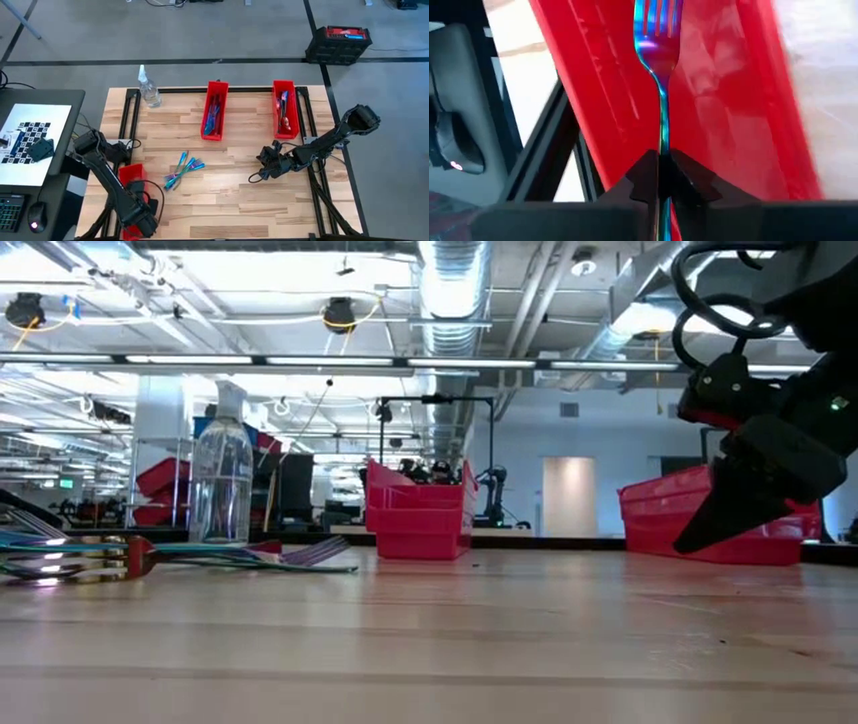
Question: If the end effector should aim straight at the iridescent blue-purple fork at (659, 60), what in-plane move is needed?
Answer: Translate 0.4 cm left and 4.8 cm up.

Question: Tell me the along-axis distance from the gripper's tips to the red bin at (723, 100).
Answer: 8.1 cm in the pointing direction.

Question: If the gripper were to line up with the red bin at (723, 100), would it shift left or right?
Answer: From what I can see, right.

